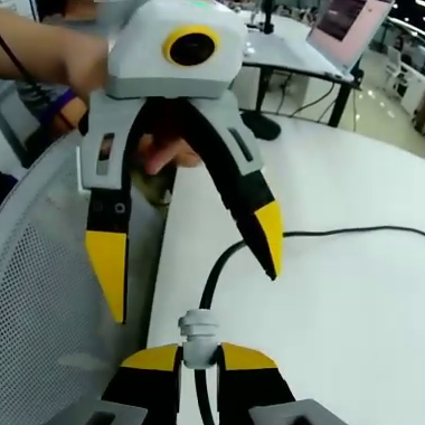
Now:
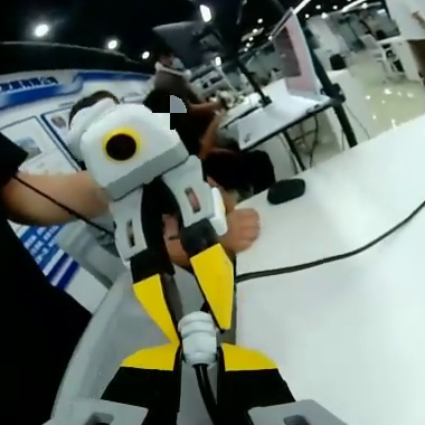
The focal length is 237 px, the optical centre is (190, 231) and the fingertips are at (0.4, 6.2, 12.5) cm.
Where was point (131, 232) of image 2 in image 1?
[107, 148]
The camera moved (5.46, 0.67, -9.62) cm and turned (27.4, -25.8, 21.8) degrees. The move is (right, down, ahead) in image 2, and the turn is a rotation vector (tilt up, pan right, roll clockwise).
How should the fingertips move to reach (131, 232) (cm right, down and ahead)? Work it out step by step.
Match in image 1: (107, 148)
Lens distortion: large, but it has little effect on this depth
Corrected for the turn = (107, 148) rotated by (-27.4, 25.8, -21.8) degrees = (216, 279)
Disparity in x = 216 − 131 = 85 px
Pixels from centre = 216 − 190 = 26 px
Depth = (focal length × move right − pixels from centre × move ahead) / disparity = (237 × 5.46 − 26 × (-9.62)) / 85 = (1294.02 − (-250.12)) / 85 = 1544.14 / 85 = 18.2 cm
Right of the camera = (x − centre x) × depth / focal length = (131 − 190) × 18.2 / 237 = -4.5 cm
Down from the camera = (y − centre y) × depth / focal length = (232 − 231) × 18.2 / 237 = 0.1 cm
From the fingertips = (right, down, depth) − fingertips = (-4.5, 0.1, 18.2) − (0.4, 6.2, 12.5) = (-4.9, -6.1, 5.7) cm
Would closing now pinch that exact spot? no
